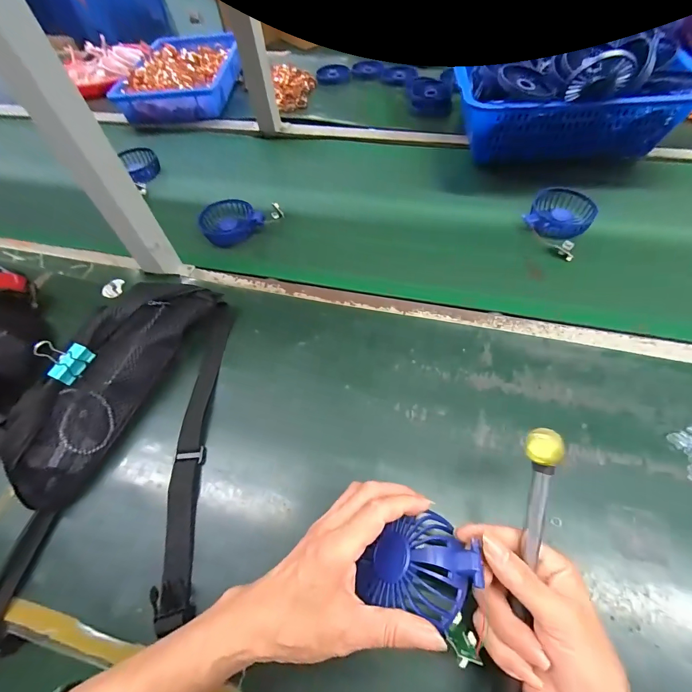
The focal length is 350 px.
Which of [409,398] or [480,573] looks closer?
[480,573]

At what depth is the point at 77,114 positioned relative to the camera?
348mm

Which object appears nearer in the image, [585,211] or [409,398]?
[409,398]

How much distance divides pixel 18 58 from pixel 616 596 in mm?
673

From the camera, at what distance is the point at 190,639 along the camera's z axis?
24.0cm

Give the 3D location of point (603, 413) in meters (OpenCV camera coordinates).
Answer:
(0.278, 0.073, 0.380)

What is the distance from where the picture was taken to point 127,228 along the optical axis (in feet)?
1.440

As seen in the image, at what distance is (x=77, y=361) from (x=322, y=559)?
0.328 metres

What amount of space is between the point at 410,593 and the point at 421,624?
0.021 metres

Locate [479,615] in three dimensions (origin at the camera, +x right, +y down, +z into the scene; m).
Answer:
(0.095, 0.192, 0.251)

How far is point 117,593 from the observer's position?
0.325 metres

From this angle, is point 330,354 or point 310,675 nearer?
point 310,675

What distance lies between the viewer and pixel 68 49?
85.8cm

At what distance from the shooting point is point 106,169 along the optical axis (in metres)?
0.392

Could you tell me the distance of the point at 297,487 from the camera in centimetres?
36.4

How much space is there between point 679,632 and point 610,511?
0.091 meters

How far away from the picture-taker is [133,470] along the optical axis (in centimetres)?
38.2

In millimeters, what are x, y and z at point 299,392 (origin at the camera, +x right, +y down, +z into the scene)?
(-53, 54, 405)

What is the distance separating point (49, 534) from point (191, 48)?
3.694 feet

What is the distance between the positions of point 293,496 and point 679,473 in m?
0.380

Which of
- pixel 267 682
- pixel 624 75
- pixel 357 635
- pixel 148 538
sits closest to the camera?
pixel 357 635

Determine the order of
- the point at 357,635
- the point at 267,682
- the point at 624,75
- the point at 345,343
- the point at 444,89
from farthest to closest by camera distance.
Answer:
the point at 444,89
the point at 624,75
the point at 345,343
the point at 267,682
the point at 357,635

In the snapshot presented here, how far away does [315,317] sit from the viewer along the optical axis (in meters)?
0.466
